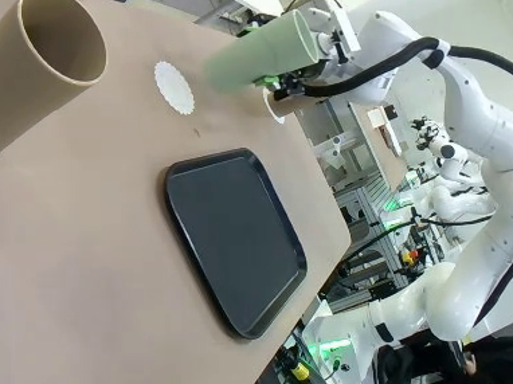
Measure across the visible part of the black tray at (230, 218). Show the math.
Physical size ≈ 26.3 cm
Edge pixels: (200, 157), (276, 313)
Size in pixels = √((276 - 200)² + (313 - 157)²) = 174 px
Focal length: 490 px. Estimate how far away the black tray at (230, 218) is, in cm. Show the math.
Depth = focal length × physical size / size in pixels = 490 × 26.3 / 174 = 74.1 cm
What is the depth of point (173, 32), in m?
0.795
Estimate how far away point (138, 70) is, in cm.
64.8
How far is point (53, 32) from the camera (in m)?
0.316
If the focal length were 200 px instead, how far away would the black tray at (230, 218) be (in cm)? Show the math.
Depth = focal length × physical size / size in pixels = 200 × 26.3 / 174 = 30.2 cm
